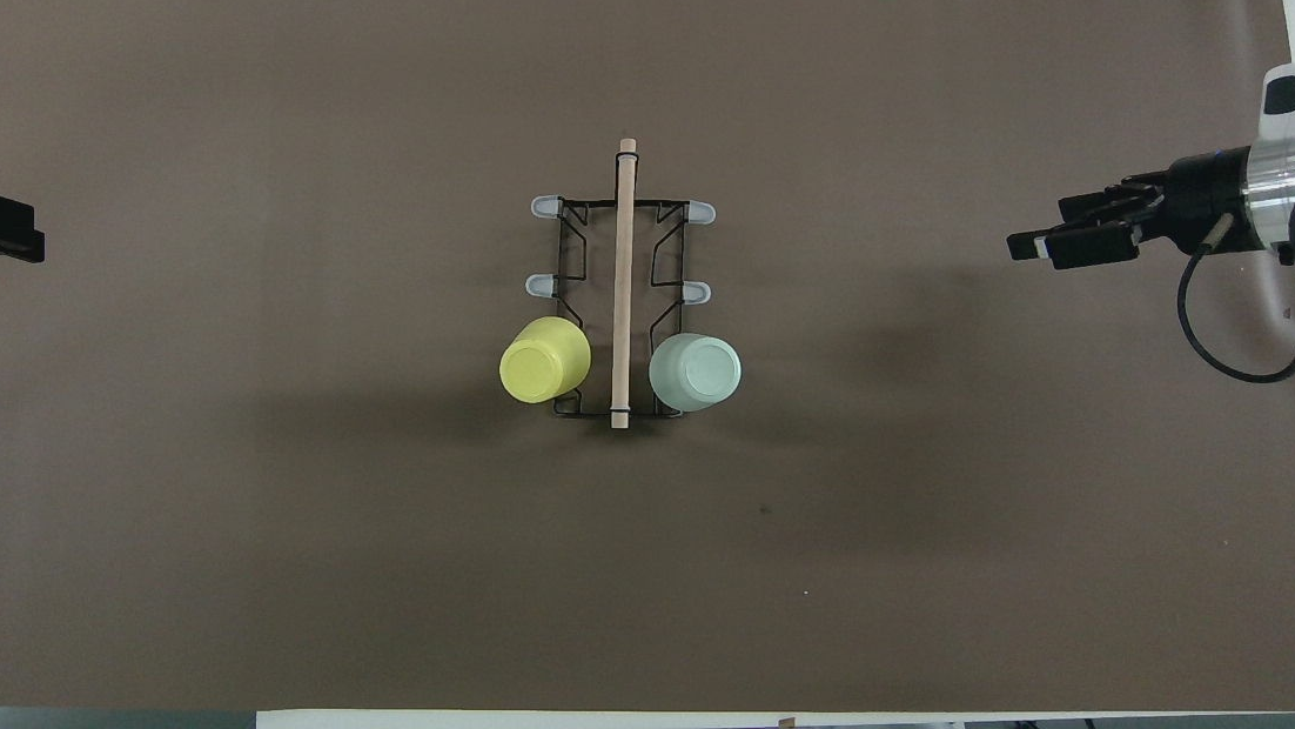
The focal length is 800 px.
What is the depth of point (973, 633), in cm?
81.6
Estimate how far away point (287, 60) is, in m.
0.89
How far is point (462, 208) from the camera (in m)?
0.87
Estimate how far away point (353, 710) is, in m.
0.81
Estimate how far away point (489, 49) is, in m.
0.89
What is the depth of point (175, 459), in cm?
83.8
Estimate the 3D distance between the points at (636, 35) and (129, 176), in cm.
57.5
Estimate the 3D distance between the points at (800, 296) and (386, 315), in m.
0.44
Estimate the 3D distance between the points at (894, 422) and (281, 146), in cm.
72.1
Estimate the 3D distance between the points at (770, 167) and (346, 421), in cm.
52.8
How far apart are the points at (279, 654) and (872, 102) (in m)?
0.85
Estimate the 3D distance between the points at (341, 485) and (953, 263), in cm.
68.8
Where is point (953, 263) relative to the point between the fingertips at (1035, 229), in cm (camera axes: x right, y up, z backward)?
-0.2, -2.1, -16.5
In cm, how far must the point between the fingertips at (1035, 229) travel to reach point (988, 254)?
17.2
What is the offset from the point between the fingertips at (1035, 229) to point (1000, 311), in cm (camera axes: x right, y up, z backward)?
4.3, -7.1, -15.3
